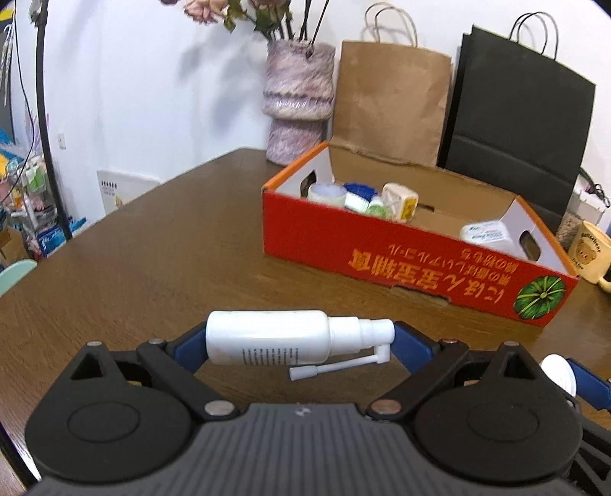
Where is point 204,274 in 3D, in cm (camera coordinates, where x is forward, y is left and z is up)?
(25.7, 9.3, -1.9)

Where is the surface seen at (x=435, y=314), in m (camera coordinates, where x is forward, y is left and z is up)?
(0.237, -0.119, -0.055)

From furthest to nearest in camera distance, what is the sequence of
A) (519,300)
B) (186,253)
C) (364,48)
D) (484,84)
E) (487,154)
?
(364,48) → (487,154) → (484,84) → (186,253) → (519,300)

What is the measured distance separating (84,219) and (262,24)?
1325 millimetres

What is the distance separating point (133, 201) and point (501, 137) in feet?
1.933

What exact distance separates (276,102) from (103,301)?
1.358 feet

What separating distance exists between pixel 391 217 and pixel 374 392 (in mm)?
257

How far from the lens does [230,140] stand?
66.7 centimetres

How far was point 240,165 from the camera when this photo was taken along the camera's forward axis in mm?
517

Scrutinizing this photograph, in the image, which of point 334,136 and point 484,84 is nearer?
point 484,84

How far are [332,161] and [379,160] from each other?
74 millimetres

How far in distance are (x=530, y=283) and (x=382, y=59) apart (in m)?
0.433

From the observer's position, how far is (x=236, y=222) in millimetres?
341

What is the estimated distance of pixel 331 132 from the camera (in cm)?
56.4

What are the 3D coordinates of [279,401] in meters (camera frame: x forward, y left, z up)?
(0.163, 0.015, -0.093)

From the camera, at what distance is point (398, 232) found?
0.226m

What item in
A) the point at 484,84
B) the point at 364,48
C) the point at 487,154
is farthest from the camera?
the point at 364,48

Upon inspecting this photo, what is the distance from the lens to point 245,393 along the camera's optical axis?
0.166 metres

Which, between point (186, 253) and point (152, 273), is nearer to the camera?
point (152, 273)

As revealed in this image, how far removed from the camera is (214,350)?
0.117 metres

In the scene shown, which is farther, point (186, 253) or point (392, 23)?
point (392, 23)

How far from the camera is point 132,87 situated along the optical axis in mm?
670

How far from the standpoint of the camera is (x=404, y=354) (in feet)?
0.398
